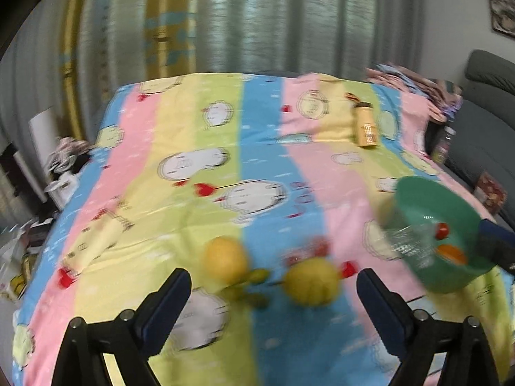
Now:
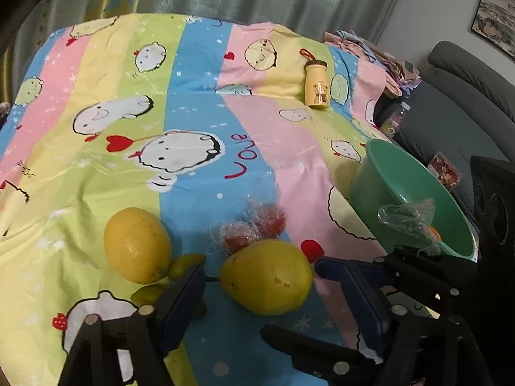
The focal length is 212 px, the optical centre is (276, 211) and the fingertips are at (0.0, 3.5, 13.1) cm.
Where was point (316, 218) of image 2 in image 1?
[354, 244]
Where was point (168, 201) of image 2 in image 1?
[248, 233]
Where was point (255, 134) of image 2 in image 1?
[311, 181]
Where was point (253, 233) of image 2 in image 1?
[307, 254]
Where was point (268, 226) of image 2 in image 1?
[318, 250]
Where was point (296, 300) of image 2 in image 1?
[325, 296]
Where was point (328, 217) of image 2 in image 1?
[364, 243]
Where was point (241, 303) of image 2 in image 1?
[291, 298]
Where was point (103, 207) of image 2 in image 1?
[200, 235]
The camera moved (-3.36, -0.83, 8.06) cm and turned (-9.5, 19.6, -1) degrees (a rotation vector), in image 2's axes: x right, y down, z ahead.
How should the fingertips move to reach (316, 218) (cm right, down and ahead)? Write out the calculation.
Match in image 1: (354, 244)
Lens distortion: too large to triangulate
Depth ≈ 22.4 cm
Right of the camera = (x - centre x) · depth / focal length = (316 - 276) · 22.4 / 212 = 4.2 cm
Down from the camera = (y - centre y) · depth / focal length = (218 - 211) · 22.4 / 212 = 0.7 cm
Offset = (right, down, depth) - fingertips = (4.2, 0.7, 22.4) - (0.0, 3.5, 13.1) = (4.2, -2.8, 9.3) cm
Between the fingers? no
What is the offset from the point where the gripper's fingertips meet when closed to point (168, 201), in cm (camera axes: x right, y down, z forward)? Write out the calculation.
Match in image 1: (248, 233)
Lens distortion: too large to triangulate
Depth ≈ 17.3 cm
Right of the camera ≈ -9.7 cm
Down from the camera ≈ -0.9 cm
Offset = (right, down, depth) - fingertips = (-9.7, -0.9, 17.3) - (0.0, 3.5, 13.1) = (-9.7, -4.4, 4.2) cm
Between the fingers? no
